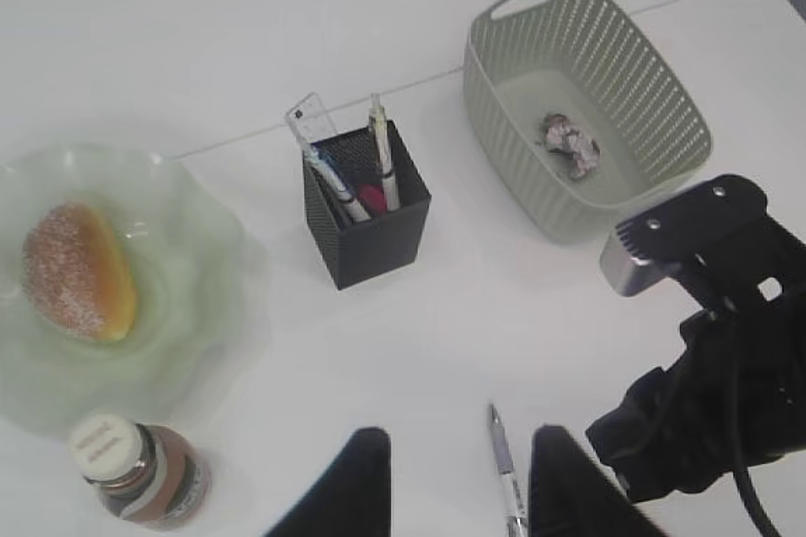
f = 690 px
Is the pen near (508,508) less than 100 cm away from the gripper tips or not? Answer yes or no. yes
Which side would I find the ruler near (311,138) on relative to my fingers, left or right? left
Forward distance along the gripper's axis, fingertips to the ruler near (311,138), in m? 0.391 m
